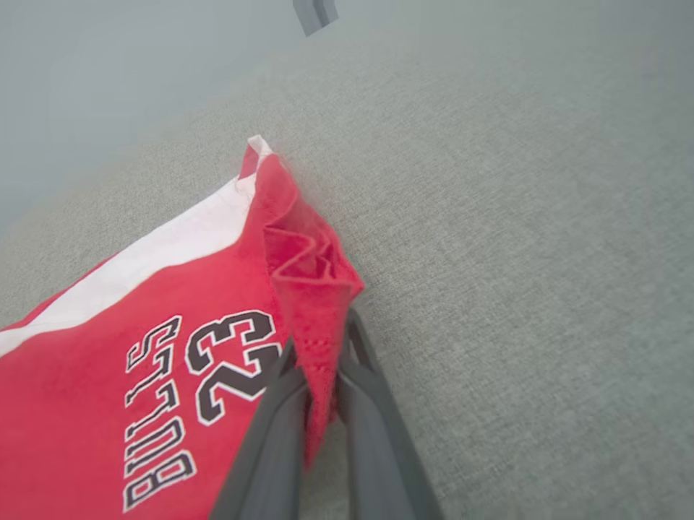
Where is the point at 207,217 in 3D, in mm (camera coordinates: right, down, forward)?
(-67, -20, 168)

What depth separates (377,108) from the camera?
0.20 m

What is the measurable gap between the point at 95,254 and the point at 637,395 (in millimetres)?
263

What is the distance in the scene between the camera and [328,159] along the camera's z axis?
0.19 m

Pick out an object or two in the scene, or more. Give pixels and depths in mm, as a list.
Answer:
- garment (76,375): 123 mm

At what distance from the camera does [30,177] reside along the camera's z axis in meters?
0.59

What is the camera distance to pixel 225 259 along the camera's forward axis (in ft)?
0.46

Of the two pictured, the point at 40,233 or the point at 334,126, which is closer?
the point at 334,126

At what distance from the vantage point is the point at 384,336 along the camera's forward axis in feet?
0.39

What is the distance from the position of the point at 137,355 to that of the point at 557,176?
16.4 cm

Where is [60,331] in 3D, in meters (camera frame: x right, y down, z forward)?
(-0.122, 0.030, 0.139)

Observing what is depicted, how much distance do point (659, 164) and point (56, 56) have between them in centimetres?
71.9

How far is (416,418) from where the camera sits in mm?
102

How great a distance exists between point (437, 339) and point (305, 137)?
0.481ft

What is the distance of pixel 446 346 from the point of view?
0.11 m

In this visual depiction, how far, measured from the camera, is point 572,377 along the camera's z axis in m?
0.10

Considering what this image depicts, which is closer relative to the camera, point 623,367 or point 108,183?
point 623,367

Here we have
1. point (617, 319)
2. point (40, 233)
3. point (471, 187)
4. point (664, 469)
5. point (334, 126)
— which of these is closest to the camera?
point (664, 469)
